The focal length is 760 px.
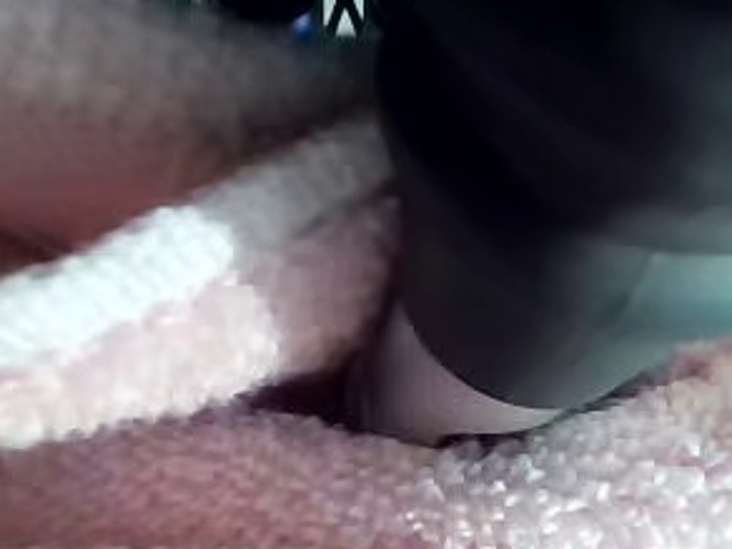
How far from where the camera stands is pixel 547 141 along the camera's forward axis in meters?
0.067

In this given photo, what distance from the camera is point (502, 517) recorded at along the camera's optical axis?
7.1cm

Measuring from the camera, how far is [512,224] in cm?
7.4

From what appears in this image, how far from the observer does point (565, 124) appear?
65 mm

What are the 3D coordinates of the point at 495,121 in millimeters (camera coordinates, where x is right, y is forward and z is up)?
(12, 71, 14)

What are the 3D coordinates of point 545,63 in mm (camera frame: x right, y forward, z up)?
(15, 64, 18)

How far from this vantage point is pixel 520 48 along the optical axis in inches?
2.60

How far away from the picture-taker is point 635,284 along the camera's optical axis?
7.6 centimetres

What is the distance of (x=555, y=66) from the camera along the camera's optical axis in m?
0.064

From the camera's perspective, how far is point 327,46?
4.11 inches

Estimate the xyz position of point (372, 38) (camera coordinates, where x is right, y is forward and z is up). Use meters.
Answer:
(0.001, 0.106, 0.032)

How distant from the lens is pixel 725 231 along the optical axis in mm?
71
